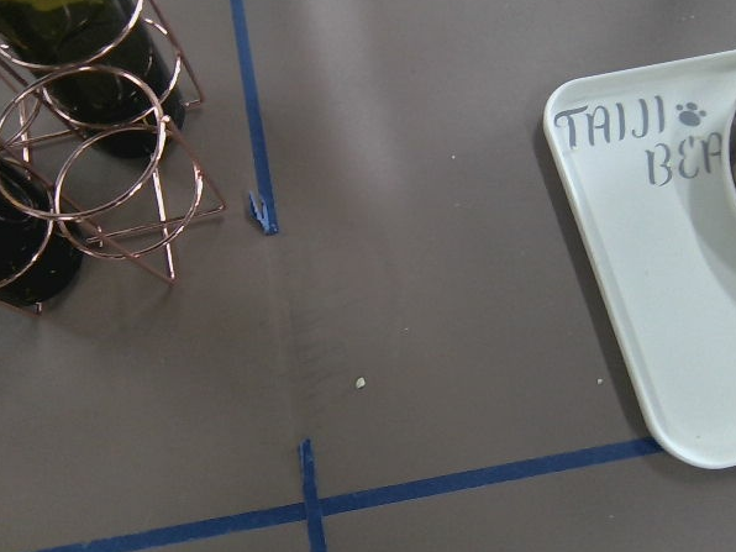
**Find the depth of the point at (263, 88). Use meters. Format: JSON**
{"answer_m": 0.423}

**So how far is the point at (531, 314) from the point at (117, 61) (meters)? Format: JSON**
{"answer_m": 0.291}

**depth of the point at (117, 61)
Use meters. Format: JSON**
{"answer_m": 0.329}

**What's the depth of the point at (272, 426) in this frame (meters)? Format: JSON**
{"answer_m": 0.352}

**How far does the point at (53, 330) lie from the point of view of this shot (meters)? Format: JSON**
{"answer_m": 0.373}

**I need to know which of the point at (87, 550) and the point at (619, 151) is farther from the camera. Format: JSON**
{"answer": "point at (619, 151)"}

